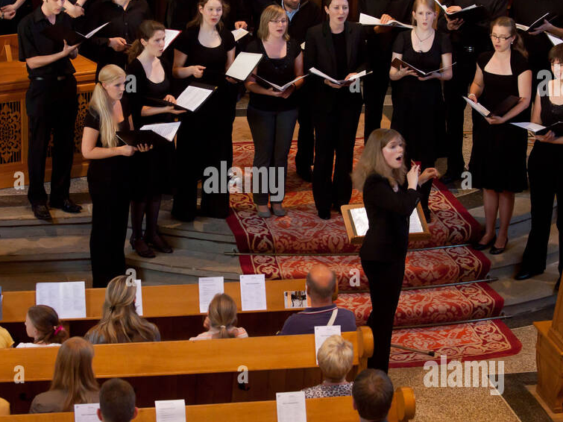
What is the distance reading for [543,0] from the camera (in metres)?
8.39

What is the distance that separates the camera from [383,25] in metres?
8.08

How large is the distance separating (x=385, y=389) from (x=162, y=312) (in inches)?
67.4

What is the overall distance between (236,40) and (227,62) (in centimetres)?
23

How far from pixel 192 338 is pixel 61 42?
8.83ft

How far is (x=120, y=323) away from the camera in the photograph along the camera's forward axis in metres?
5.70

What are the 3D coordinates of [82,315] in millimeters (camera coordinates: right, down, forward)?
(-963, 503, 6164)

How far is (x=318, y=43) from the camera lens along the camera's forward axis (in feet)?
25.3

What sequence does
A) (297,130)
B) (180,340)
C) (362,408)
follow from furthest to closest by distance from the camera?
1. (297,130)
2. (180,340)
3. (362,408)

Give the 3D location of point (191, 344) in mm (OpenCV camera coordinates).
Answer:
(-397, 589, 5625)

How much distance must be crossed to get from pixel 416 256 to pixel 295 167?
139 centimetres

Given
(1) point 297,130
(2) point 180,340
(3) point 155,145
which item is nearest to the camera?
(2) point 180,340

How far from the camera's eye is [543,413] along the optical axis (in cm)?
669

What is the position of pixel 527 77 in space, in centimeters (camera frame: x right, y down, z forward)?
(147, -79, 769)

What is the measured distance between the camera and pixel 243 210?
27.1 ft

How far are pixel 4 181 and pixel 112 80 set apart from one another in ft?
6.47

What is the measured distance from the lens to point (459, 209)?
8.35 meters

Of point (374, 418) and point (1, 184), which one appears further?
point (1, 184)

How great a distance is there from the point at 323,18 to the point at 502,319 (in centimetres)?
371

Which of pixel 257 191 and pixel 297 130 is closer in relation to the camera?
pixel 257 191

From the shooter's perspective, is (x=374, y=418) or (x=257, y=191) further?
(x=257, y=191)

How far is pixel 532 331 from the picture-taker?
25.0ft

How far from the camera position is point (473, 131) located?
8.18 metres
